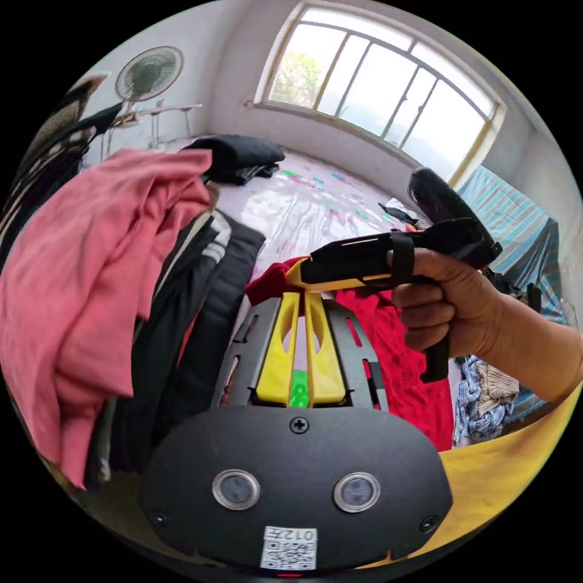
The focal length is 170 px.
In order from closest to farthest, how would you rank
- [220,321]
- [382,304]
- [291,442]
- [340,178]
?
[291,442] < [220,321] < [382,304] < [340,178]

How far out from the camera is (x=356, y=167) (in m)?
1.673

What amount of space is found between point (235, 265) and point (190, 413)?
0.337 metres

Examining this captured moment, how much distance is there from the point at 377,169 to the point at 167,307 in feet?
8.106

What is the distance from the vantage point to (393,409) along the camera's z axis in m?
0.333

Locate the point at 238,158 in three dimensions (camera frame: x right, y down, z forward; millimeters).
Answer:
(-254, -645, 623)

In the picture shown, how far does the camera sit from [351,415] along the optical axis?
0.049 meters

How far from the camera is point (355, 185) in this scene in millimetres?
1394

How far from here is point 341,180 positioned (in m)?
1.354

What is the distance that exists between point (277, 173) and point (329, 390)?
1.254 metres

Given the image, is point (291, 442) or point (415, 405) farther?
point (415, 405)

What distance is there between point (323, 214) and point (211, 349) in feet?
2.532

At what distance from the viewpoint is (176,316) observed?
0.731 feet

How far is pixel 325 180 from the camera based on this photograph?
1161 millimetres

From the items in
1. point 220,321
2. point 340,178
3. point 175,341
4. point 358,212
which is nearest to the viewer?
point 175,341

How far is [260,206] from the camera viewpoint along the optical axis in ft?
2.171

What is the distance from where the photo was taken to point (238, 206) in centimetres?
61.7

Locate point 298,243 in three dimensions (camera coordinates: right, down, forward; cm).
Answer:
(1.9, -18.5, 58.1)

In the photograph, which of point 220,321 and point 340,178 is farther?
point 340,178

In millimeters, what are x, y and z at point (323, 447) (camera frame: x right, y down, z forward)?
(9, 47, 40)

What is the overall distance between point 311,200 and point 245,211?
412 millimetres

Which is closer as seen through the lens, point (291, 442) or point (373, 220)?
point (291, 442)

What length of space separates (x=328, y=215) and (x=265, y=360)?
854 millimetres
